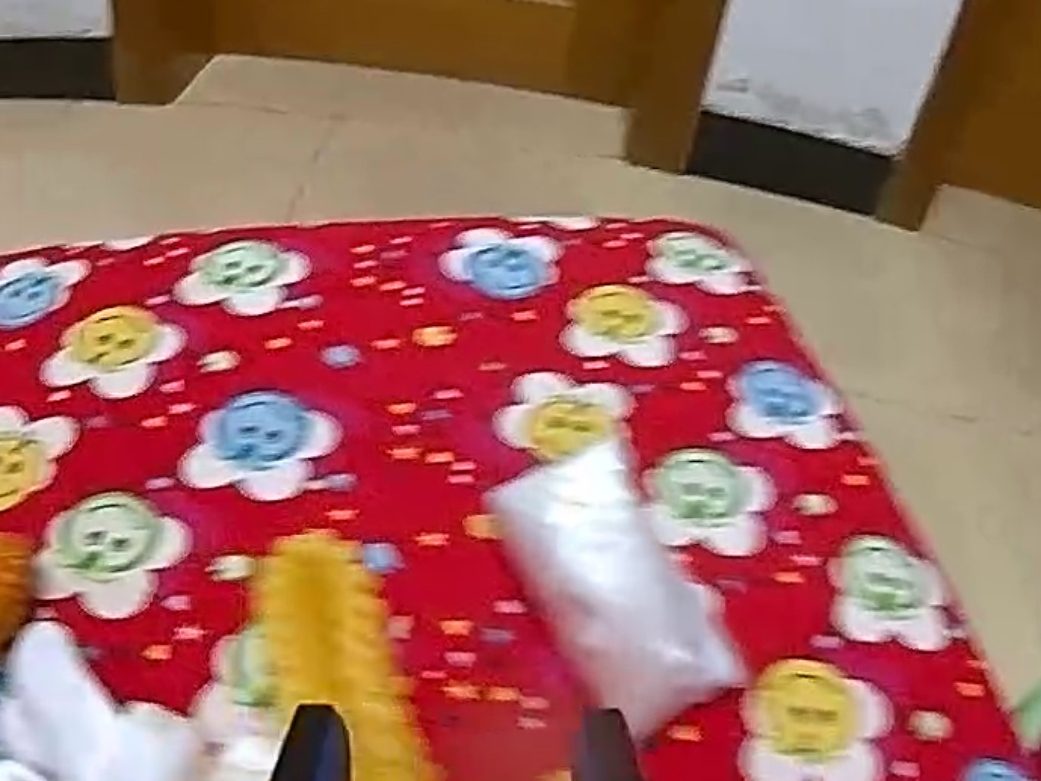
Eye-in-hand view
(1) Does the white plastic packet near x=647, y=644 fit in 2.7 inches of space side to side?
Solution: Yes
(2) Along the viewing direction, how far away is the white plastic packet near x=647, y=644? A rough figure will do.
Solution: 8 inches.
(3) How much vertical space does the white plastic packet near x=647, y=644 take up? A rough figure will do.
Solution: It's 1 inch tall.
